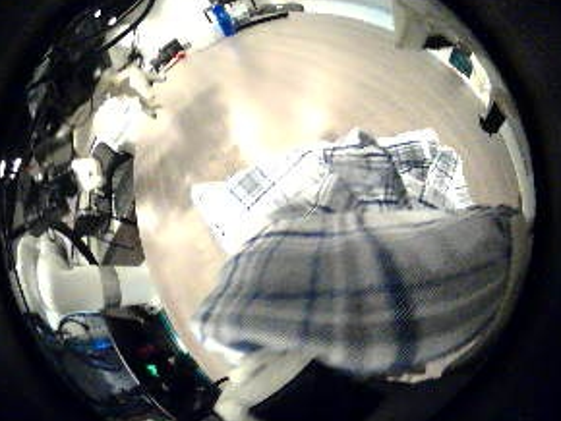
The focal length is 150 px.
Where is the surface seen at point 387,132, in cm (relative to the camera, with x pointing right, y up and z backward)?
(15.1, 10.4, -15.9)

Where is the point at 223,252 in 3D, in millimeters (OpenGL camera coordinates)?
(-71, -53, -173)

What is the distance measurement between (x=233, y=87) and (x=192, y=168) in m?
0.209

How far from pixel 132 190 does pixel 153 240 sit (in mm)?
1106

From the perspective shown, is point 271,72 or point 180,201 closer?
point 180,201

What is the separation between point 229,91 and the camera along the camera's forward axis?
24.4cm

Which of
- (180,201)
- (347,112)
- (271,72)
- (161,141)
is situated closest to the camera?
(347,112)

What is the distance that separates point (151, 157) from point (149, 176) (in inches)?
2.40

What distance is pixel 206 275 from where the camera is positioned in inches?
6.73

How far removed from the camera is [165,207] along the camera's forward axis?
21.2 cm

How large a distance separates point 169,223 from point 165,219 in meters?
0.014

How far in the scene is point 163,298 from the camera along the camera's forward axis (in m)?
0.178

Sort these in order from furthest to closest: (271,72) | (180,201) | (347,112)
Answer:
1. (271,72)
2. (180,201)
3. (347,112)

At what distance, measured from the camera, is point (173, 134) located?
25.7 cm

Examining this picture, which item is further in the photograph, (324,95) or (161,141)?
(161,141)

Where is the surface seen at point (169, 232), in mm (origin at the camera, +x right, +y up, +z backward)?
(-182, -39, -199)

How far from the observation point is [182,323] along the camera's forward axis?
0.162m

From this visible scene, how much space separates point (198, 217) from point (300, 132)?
189 mm

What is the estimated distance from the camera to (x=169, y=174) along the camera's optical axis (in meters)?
0.227

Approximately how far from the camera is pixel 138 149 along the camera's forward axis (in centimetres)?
29.8

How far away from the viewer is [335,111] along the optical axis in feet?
0.594

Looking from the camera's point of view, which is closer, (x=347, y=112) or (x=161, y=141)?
(x=347, y=112)

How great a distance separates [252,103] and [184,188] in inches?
7.56
